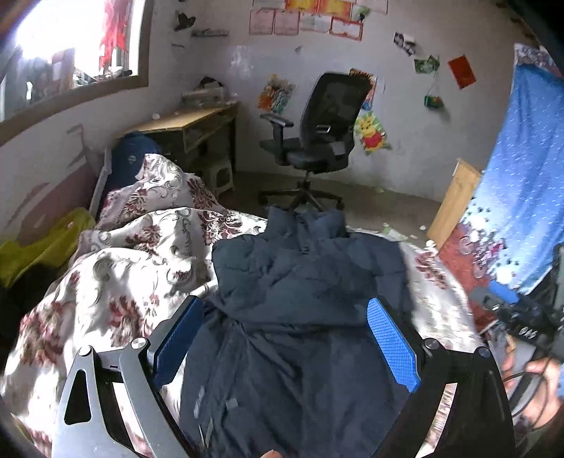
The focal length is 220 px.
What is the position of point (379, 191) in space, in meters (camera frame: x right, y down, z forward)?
(0.988, -0.463, 2.011)

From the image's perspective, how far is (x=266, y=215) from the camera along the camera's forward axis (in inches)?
59.39

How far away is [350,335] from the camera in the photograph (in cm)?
41.0

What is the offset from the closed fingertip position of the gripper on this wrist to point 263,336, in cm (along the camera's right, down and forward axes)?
(-3.7, 15.8, 25.6)

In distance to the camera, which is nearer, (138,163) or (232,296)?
(232,296)

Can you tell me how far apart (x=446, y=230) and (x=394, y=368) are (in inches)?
65.91

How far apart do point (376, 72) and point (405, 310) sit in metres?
1.894

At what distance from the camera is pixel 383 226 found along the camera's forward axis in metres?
1.552

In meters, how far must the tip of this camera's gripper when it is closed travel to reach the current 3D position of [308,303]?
0.284

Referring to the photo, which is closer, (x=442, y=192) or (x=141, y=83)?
(x=141, y=83)

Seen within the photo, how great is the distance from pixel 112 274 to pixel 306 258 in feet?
1.518

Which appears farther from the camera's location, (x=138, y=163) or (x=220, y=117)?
(x=220, y=117)

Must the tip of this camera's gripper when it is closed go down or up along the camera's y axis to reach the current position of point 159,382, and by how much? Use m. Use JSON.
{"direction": "down", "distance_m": 0.019}

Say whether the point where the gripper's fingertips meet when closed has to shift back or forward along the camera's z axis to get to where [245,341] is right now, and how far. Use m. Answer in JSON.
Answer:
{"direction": "forward", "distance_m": 0.244}

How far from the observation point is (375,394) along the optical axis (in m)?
0.308

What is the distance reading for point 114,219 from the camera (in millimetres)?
522

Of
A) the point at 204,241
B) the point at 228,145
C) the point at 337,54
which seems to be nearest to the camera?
the point at 204,241

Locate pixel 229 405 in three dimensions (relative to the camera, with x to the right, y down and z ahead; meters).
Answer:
(-0.086, 0.270, 0.260)

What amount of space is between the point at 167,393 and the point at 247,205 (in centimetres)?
140.1

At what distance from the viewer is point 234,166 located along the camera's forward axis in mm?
1974

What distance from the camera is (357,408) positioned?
0.955 feet

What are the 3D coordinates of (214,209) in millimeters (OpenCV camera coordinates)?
(-248, -98, 748)

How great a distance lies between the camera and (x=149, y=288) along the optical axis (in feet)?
1.330

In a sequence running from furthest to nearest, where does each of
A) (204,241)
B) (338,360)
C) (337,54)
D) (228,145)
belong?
(228,145), (337,54), (204,241), (338,360)

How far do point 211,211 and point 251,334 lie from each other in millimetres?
487

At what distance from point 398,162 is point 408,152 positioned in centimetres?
15.0

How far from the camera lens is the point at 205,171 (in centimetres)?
147.5
